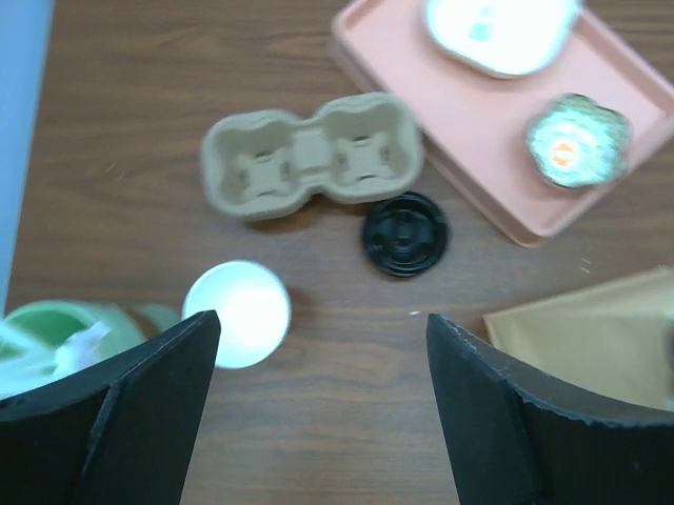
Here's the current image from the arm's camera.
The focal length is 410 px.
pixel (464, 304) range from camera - 17.5 inches
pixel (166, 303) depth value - 17.8 inches
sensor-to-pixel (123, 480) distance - 3.3 inches
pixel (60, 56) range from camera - 19.7 inches
